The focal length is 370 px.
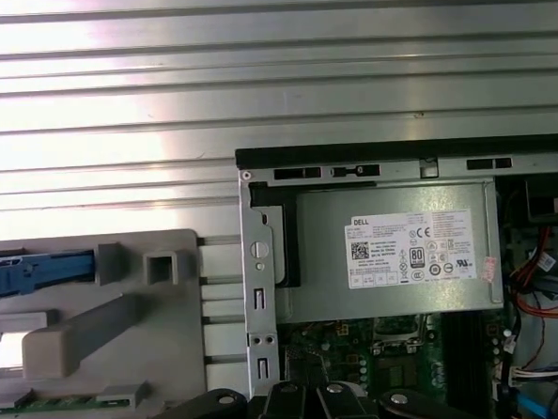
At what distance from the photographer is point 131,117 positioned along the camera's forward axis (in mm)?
380

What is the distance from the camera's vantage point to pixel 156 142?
380mm

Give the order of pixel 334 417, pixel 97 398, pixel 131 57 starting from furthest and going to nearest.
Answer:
1. pixel 131 57
2. pixel 97 398
3. pixel 334 417

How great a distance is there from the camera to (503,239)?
13.88 inches

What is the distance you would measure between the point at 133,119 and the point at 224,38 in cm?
12.5

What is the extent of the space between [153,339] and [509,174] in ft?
1.09

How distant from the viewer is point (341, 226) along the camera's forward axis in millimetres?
219

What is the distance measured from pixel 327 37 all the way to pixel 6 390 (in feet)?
1.56

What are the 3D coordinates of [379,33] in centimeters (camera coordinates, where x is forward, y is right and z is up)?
(38.8, 10.5, 18.4)

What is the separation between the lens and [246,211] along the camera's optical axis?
20.5 centimetres

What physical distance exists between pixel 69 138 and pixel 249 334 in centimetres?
30.0

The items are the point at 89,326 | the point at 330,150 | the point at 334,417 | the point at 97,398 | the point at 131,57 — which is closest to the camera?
the point at 334,417

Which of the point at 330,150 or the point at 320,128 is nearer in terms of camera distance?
the point at 330,150

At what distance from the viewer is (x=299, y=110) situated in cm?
38.3

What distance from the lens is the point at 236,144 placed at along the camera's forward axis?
0.38m

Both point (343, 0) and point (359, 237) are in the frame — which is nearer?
point (359, 237)

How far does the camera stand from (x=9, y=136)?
1.243 ft

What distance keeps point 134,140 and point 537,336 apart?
1.460ft

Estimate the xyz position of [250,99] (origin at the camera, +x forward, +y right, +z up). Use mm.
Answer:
(383, -29, 113)

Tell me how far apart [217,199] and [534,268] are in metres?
0.30

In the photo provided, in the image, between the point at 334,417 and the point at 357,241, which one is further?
the point at 357,241

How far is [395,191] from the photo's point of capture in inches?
8.68

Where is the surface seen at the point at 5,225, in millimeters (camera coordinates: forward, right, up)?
(374, -277, -17)
